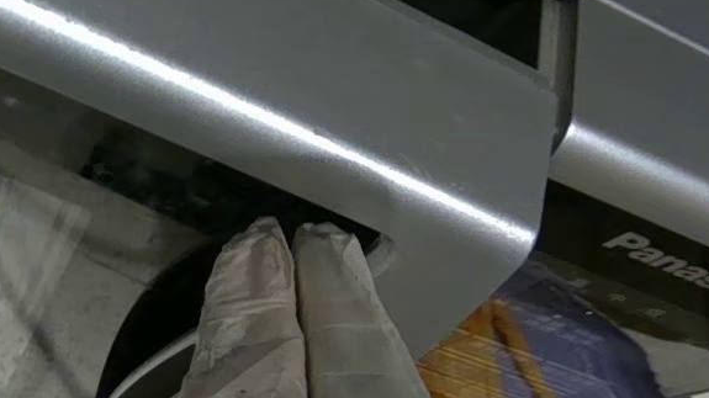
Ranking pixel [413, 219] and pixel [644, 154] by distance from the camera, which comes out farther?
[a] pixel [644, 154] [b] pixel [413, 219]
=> a
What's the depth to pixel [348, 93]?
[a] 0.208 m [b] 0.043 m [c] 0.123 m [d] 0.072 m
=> c
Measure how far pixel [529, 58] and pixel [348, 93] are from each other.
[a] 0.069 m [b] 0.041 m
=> b
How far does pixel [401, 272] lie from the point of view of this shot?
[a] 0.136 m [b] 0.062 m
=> a
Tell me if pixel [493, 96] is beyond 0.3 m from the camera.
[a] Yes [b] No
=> b
